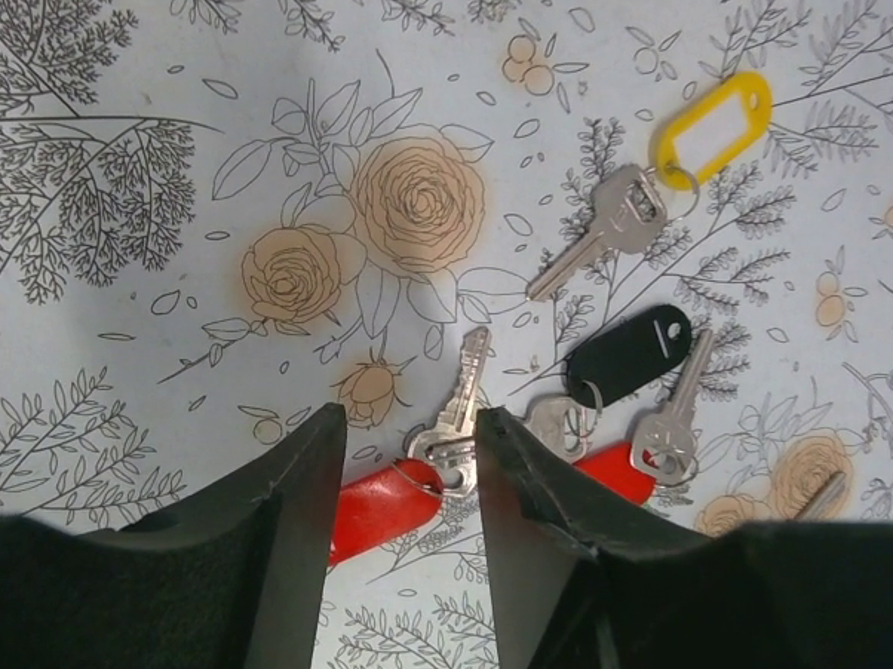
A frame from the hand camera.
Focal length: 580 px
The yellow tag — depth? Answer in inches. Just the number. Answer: 7.2
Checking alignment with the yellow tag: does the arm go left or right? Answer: right
